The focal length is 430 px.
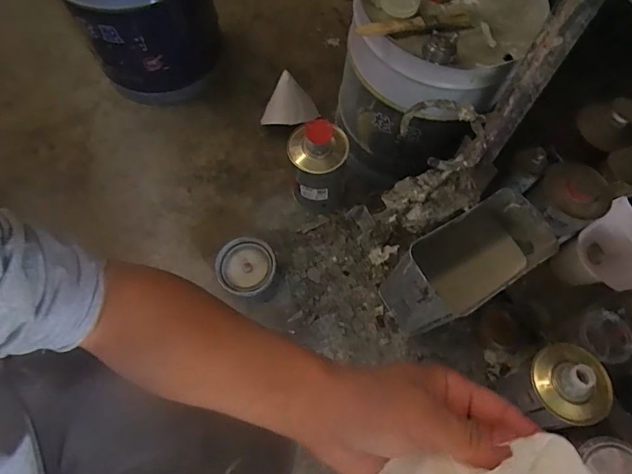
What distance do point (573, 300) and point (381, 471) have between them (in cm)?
58.6

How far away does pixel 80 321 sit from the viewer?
315mm

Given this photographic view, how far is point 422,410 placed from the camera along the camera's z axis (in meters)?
0.235

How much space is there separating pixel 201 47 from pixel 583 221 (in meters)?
0.742

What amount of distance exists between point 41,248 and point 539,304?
2.258ft

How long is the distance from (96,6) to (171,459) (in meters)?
0.650

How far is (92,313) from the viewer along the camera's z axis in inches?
12.79

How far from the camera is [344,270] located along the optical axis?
770mm

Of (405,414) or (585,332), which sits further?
(585,332)

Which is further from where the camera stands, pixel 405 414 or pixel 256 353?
pixel 256 353

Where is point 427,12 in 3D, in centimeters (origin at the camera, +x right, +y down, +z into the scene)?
(14.8, -30.0, 54.3)

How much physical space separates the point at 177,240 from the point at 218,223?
3.06 inches

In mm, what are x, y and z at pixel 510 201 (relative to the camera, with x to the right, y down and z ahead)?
(259, -49, 556)

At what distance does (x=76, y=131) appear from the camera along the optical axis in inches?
33.67

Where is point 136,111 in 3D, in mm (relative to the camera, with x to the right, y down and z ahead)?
(-367, -259, 874)

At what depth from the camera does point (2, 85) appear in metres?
0.891

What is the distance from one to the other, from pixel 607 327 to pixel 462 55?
453 mm

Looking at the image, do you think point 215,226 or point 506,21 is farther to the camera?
point 215,226

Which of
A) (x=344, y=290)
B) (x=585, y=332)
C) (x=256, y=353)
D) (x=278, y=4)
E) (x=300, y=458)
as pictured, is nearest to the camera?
(x=256, y=353)

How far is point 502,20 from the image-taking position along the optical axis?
553 millimetres

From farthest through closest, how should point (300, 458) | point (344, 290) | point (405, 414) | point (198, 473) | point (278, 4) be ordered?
1. point (278, 4)
2. point (344, 290)
3. point (300, 458)
4. point (198, 473)
5. point (405, 414)

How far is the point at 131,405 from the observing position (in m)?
0.337

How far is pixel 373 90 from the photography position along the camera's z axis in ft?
2.006
